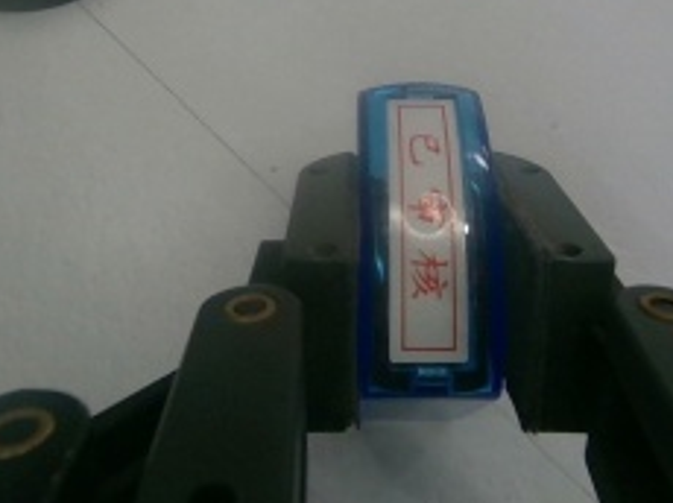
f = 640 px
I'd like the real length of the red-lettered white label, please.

The true length of the red-lettered white label, not its pixel size, is 0.038 m.

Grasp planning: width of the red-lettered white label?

To fit around the red-lettered white label, the fingers should spread 0.010 m.

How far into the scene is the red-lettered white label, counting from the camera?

By my estimate, the red-lettered white label is 0.085 m from the camera.

